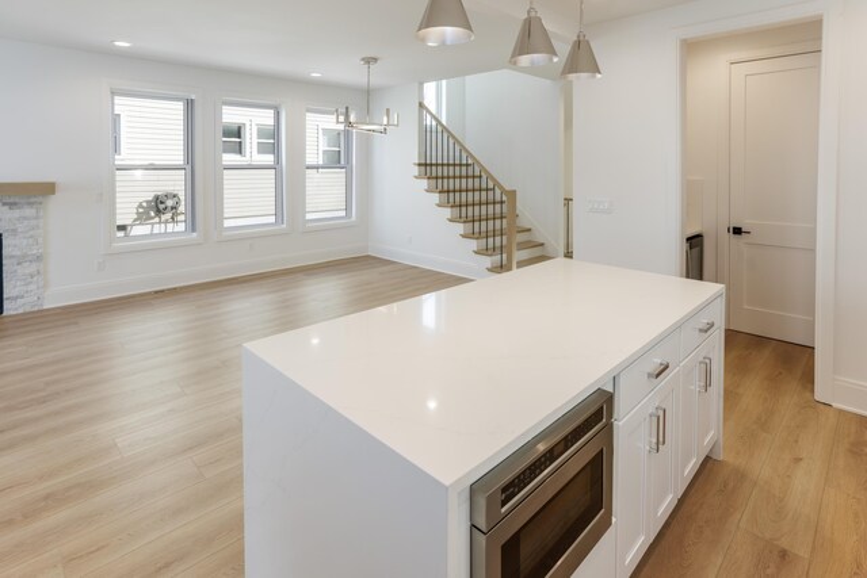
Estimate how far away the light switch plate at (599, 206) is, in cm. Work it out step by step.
Opposite edges: (587, 205), (612, 206)
Actual size ≈ 21.1 cm
Apparent size = √((612 - 587)² + (206 - 205)²) = 25 px
Focal length ≈ 530 px
Distance from the camera = focal length · actual size / apparent size = 530 · 21.1 / 25 = 447.3 cm
